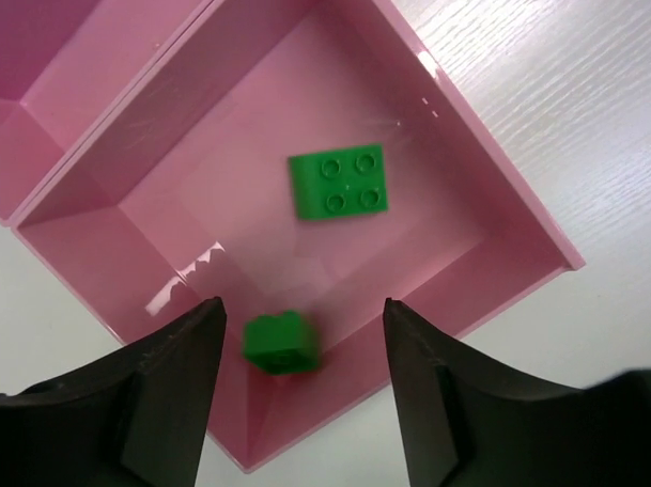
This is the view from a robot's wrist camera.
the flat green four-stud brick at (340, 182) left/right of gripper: right
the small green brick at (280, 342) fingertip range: 7.0 cm
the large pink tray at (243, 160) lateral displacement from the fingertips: left by 3.3 cm
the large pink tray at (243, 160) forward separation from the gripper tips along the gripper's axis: 9.8 cm
